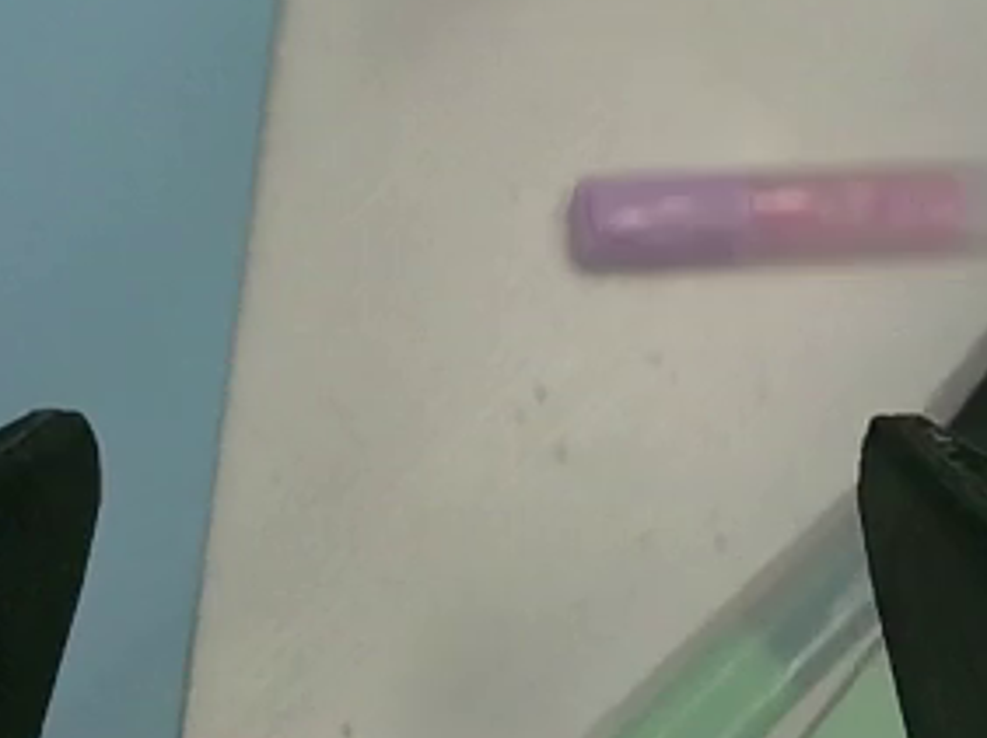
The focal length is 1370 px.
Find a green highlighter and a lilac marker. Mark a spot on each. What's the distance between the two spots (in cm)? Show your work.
Green highlighter: at (747, 683), depth ≈ 32.7 cm
Lilac marker: at (799, 211), depth ≈ 35.5 cm
Difference in the image plane ≈ 11.6 cm
Depth difference = 35.5 − 32.7 = 2.8 cm
Straight-line distance = √(difference in the image plane² + depth difference²) = √(11.6² + 2.8²) = 11.9 cm
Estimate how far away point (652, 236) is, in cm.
35.2
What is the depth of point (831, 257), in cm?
35.8
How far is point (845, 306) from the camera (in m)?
0.356
